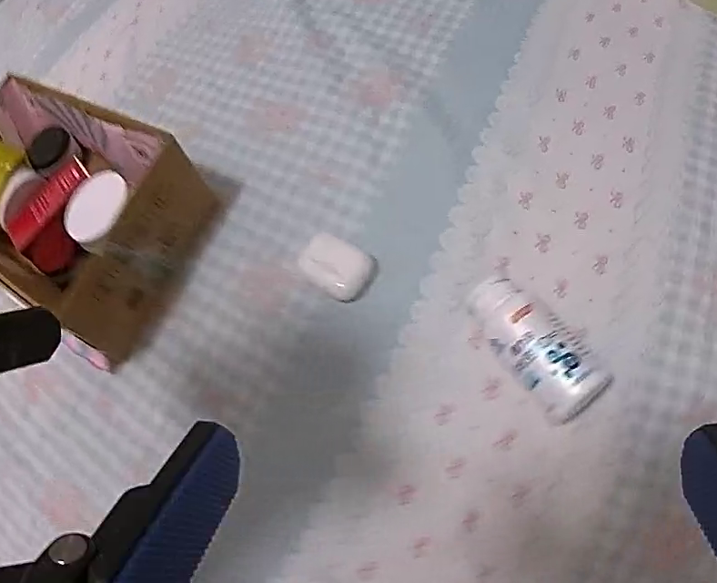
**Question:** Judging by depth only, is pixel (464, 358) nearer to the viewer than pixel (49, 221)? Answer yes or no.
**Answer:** yes

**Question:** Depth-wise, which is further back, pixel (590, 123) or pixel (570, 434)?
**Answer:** pixel (590, 123)

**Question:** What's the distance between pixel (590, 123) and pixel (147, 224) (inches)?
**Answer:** 14.3 inches

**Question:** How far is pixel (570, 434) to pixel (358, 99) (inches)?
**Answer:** 13.1 inches

